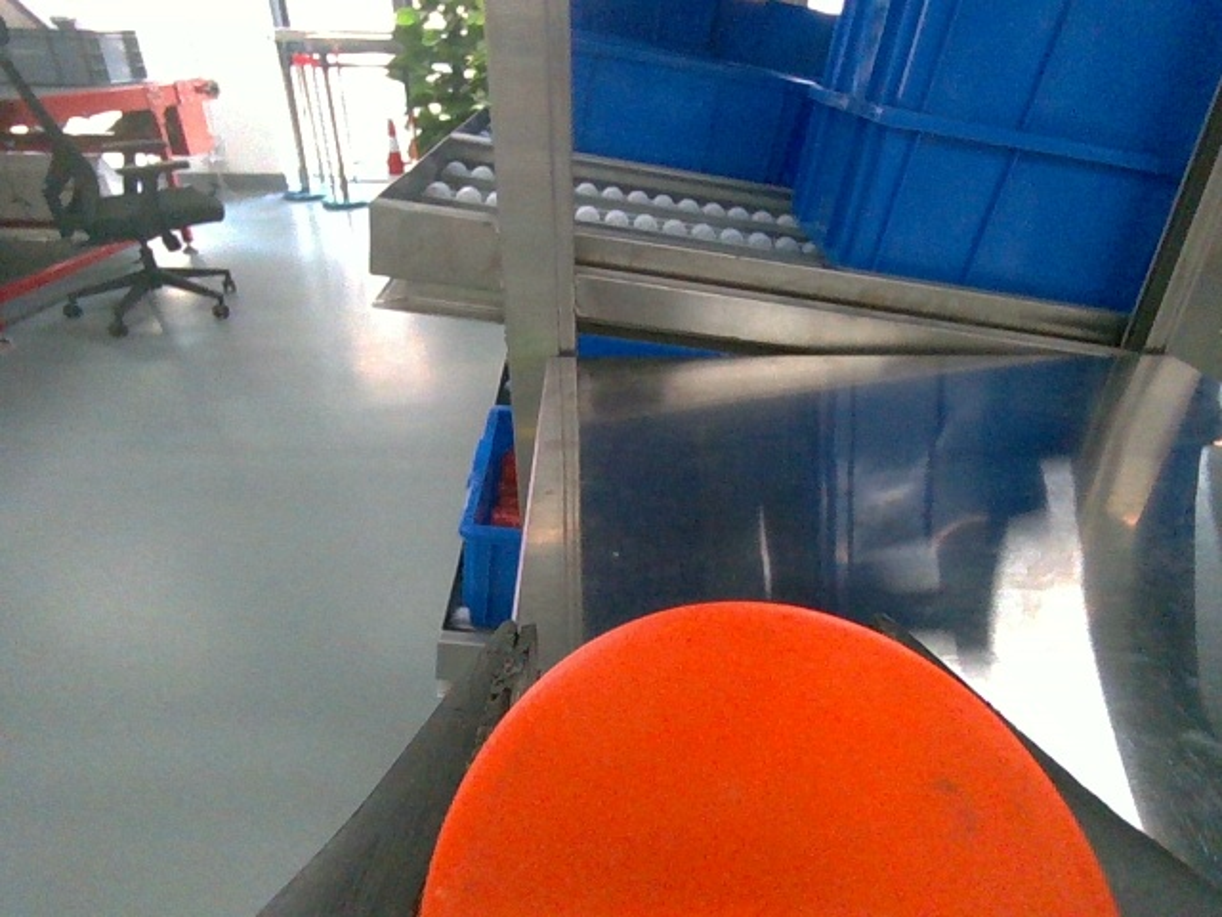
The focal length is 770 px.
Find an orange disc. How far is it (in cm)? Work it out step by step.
Position in the image: (736, 755)
Edge pixels: (476, 759), (1032, 759)
Apparent size = 1032 - 476 = 556 px
Actual size: about 4.9 cm
Depth = focal length * actual size / apparent size = 770 * 4.9 / 556 = 6.8 cm
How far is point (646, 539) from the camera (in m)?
0.490
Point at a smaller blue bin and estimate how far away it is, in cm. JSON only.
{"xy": [489, 545], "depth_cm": 100.2}
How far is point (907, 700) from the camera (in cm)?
6.8
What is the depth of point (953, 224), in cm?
79.0
